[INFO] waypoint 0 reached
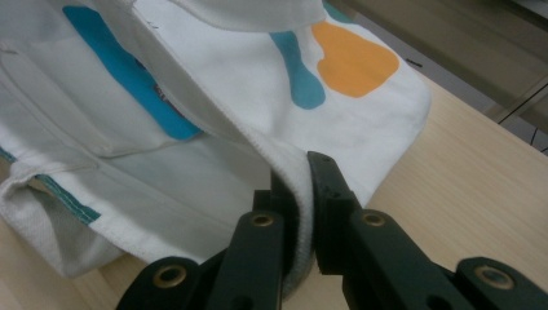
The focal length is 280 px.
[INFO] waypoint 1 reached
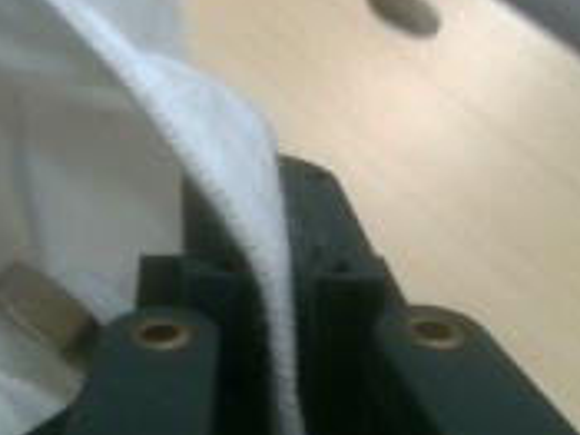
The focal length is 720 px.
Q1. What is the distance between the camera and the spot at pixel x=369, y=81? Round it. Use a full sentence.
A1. As far as I can tell, the spot at pixel x=369, y=81 is 15 inches from the camera.

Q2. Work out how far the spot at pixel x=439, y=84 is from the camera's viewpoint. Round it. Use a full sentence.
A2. The camera is separated from the spot at pixel x=439, y=84 by 16 inches.

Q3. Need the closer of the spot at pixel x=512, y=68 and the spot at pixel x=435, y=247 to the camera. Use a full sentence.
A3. Of the two, the spot at pixel x=512, y=68 and the spot at pixel x=435, y=247, the one nearest the camera is the spot at pixel x=435, y=247.

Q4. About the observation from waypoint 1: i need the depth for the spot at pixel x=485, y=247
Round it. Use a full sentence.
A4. The spot at pixel x=485, y=247 sits 14 inches from the camera.

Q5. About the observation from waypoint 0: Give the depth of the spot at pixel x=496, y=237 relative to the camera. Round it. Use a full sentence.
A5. The estimated depth of the spot at pixel x=496, y=237 from the camera is 11 inches.

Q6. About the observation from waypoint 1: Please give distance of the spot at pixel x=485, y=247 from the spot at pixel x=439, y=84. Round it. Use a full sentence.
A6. As the crow flies, the spot at pixel x=485, y=247 to the spot at pixel x=439, y=84 is 4 inches.

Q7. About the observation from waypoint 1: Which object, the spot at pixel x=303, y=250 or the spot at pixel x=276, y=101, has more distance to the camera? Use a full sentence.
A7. Of the spot at pixel x=303, y=250 and the spot at pixel x=276, y=101, the one with the larger depth is the spot at pixel x=276, y=101.

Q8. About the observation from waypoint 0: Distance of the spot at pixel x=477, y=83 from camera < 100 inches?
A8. Yes

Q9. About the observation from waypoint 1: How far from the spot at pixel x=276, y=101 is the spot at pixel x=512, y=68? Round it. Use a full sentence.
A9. The spot at pixel x=512, y=68 and the spot at pixel x=276, y=101 are 7 inches apart.

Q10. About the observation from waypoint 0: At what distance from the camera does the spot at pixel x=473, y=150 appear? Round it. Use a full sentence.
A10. Measured from the camera, the spot at pixel x=473, y=150 is 14 inches away.

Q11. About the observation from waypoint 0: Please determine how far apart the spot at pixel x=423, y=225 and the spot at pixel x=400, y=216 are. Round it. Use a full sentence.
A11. A straight line from the spot at pixel x=423, y=225 to the spot at pixel x=400, y=216 would be 1 inch long.

